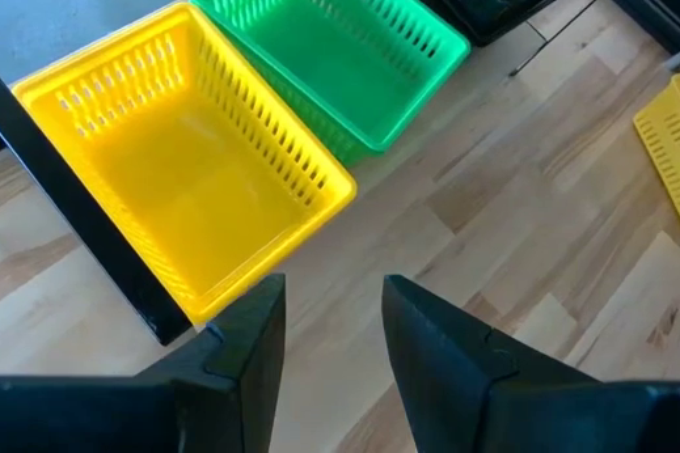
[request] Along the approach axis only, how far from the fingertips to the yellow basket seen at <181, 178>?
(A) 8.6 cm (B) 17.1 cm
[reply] (B)
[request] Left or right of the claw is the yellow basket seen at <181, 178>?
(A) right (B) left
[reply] (B)
